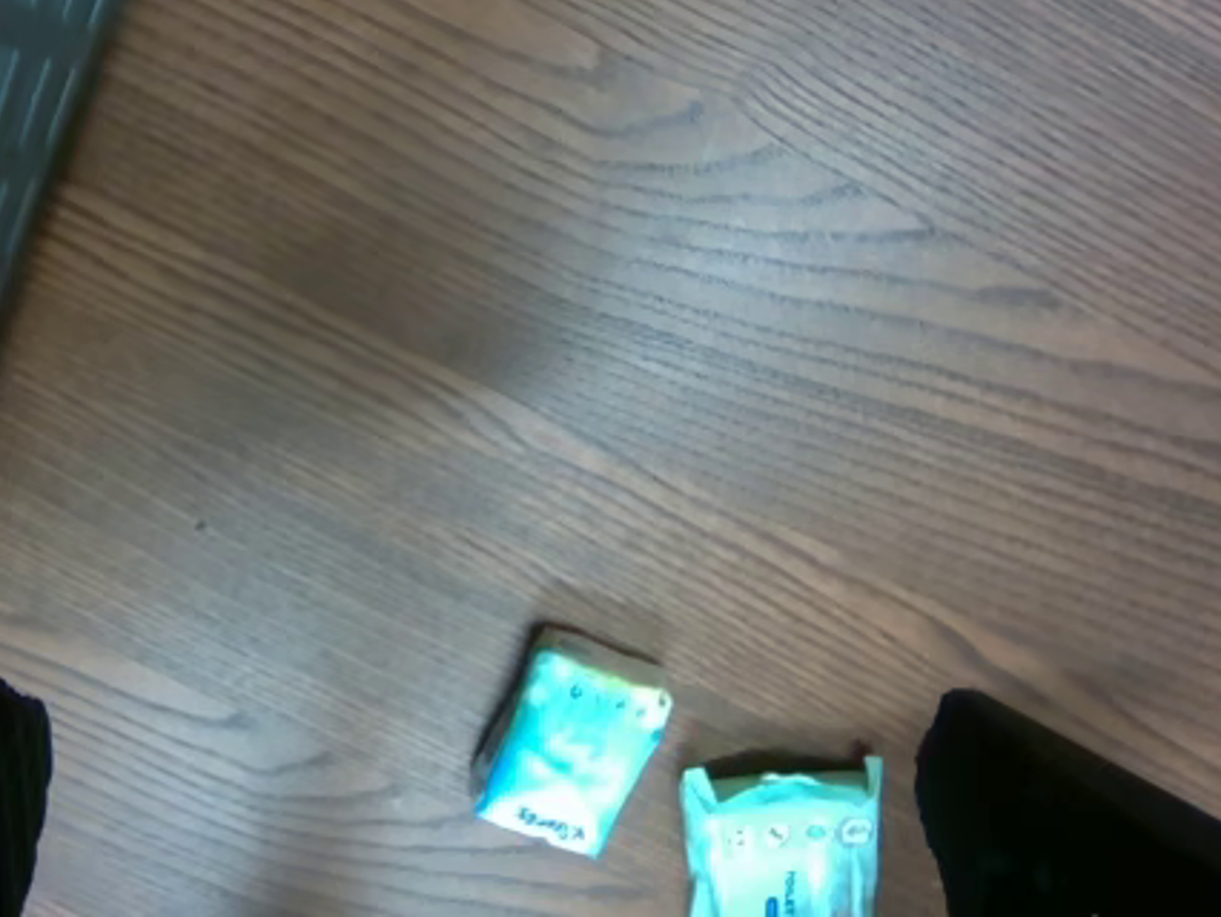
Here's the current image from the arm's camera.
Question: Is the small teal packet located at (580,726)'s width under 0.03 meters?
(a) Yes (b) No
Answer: b

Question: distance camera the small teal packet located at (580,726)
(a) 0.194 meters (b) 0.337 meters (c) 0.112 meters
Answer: b

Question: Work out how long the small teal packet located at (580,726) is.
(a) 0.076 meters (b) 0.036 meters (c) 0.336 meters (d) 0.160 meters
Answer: a

